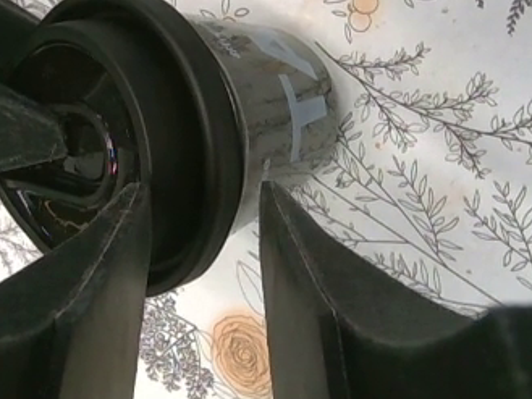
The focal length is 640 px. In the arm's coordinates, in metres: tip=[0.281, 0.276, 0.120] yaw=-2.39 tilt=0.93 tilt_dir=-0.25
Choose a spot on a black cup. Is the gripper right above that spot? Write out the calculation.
Black cup: at (198, 109)
Going straight down, the gripper lands at: (233, 188)
Offset right in the picture: about -0.006 m
Offset up in the picture: about 0.020 m
Picture right, in the arm's axes = (cos(yaw), sin(yaw)) = (cos(-2.39), sin(-2.39)) = (-0.731, -0.683)
Picture up, in the arm's axes = (-sin(yaw), cos(yaw)) = (0.683, -0.731)
Move = offset right * picture right + offset up * picture up = -0.006 * (-0.731, -0.683) + 0.020 * (0.683, -0.731) = (0.018, -0.011) m
Goal = tip + move = (0.281, 0.276) + (0.018, -0.011) = (0.299, 0.265) m
Distance to move = sqrt(0.018^2 + (-0.011)^2) = 0.021 m
Lined up (within 0.02 m)? 0.021 >= 0.02, so no
